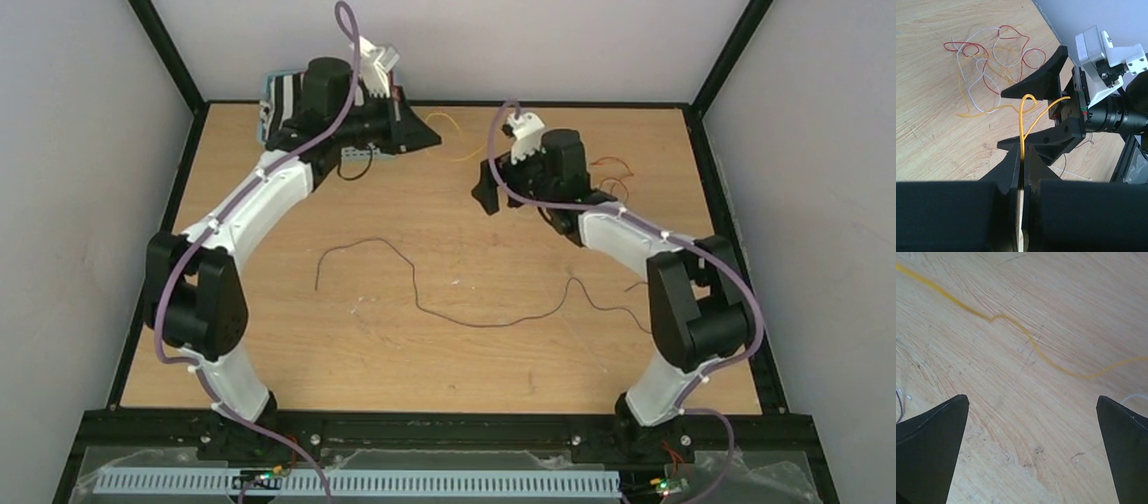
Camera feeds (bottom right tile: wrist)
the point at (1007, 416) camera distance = 10.9 inches
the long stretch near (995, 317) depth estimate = 12.2 inches
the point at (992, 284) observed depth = 12.8 inches
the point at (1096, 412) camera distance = 10.2 inches
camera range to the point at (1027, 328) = 11.8 inches
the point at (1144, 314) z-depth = 10.7 inches
